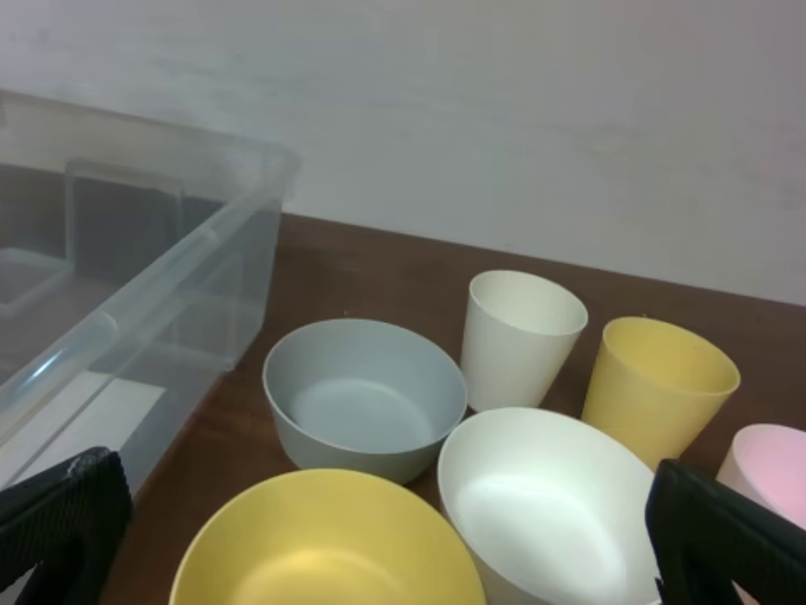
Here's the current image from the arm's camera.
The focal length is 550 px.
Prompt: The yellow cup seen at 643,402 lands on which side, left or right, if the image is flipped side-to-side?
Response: left

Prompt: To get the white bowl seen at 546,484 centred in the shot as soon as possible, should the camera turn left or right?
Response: right

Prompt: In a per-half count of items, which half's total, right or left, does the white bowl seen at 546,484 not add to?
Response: left

